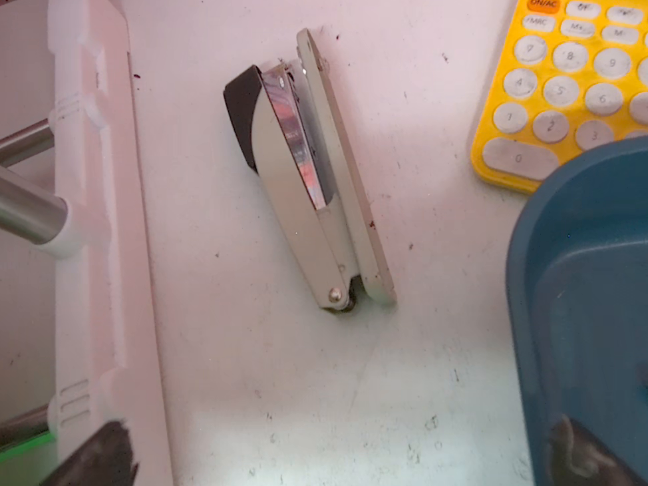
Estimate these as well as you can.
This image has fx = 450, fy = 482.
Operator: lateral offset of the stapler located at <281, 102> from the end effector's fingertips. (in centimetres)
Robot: 3.4 centimetres left.
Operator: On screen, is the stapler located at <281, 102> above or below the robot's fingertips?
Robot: Above.
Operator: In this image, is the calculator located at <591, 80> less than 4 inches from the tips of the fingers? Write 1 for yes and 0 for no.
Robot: 0
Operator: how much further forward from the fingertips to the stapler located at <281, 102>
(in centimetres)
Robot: Approx. 18.2 centimetres.
